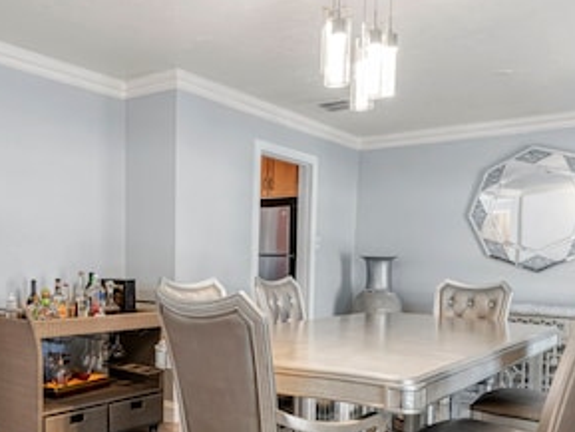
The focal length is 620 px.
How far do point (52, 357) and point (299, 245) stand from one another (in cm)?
276

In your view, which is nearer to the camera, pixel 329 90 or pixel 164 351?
pixel 164 351

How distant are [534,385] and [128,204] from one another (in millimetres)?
3334

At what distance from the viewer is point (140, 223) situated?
13.9 ft

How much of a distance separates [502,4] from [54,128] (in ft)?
8.47

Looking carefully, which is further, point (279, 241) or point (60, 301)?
point (279, 241)

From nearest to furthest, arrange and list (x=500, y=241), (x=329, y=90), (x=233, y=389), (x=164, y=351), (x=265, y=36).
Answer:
1. (x=233, y=389)
2. (x=164, y=351)
3. (x=265, y=36)
4. (x=329, y=90)
5. (x=500, y=241)

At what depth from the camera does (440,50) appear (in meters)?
3.87

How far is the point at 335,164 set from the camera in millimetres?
6052

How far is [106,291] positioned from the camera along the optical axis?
12.8ft

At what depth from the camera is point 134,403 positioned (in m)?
3.57

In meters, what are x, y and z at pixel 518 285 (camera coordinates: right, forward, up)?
(1.89, 5.60, -0.61)

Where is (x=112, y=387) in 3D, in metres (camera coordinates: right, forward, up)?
(-1.08, 3.61, -1.05)

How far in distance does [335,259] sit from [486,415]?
310 cm

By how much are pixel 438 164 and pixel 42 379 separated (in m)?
4.17

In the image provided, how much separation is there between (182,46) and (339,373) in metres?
2.39

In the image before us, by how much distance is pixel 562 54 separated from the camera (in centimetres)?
404

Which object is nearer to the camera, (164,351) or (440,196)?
(164,351)

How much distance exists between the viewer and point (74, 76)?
3.97 meters

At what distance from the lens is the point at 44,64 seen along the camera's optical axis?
3.75 meters

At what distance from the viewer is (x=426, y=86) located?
4.64 metres

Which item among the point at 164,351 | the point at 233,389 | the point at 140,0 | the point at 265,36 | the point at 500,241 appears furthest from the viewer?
the point at 500,241

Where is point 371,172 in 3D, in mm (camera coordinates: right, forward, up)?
(777, 6403, 409)
